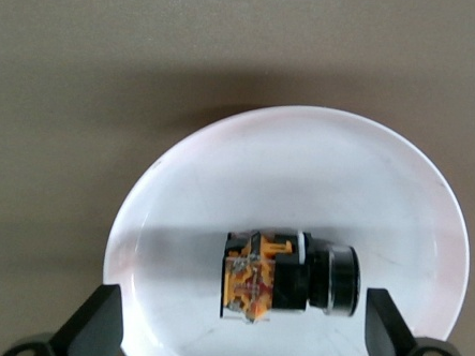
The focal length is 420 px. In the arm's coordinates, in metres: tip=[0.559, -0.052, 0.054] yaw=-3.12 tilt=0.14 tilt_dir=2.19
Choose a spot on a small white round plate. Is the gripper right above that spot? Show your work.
Small white round plate: pixel (323, 172)
Going straight down, the gripper lands at: (245, 258)
Gap right in the picture ≈ 0.041 m
Gap up in the picture ≈ 0.034 m
Picture right, in the arm's axes = (cos(yaw), sin(yaw)) = (cos(-3.12), sin(-3.12)) = (-1.000, -0.022)
Picture up, in the arm's axes = (-sin(yaw), cos(yaw)) = (0.022, -1.000)
Move = gap right * picture right + gap up * picture up = 0.041 * (-1.000, -0.022) + 0.034 * (0.022, -1.000) = (-0.040, -0.035) m
New position = tip + move = (0.559, -0.052) + (-0.040, -0.035) = (0.519, -0.087) m
Length of the move = sqrt((-0.040)^2 + (-0.035)^2) = 0.053 m
Lined up (within 0.02 m)? 0.053 >= 0.02, so no
